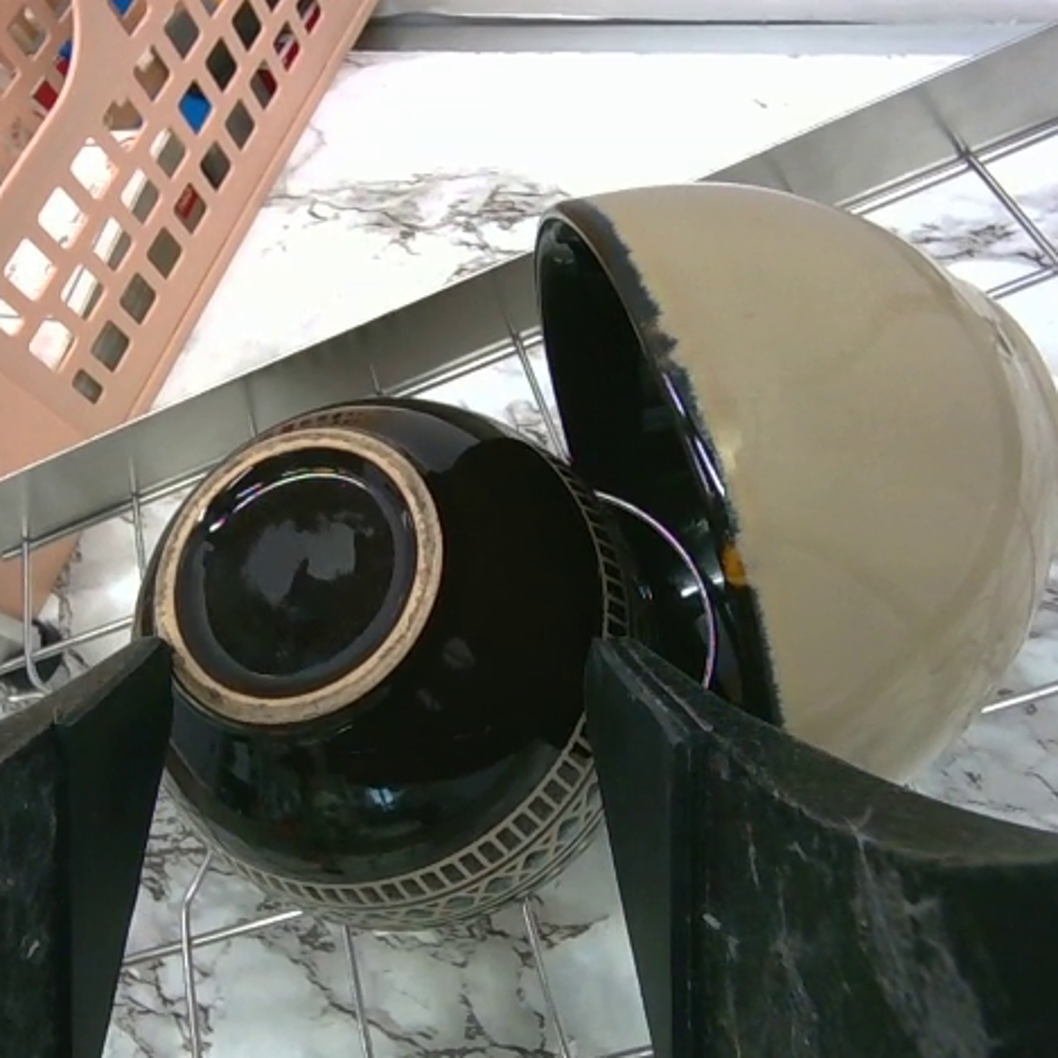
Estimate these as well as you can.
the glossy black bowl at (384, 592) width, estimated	0.077 meters
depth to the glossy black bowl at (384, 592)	0.138 meters
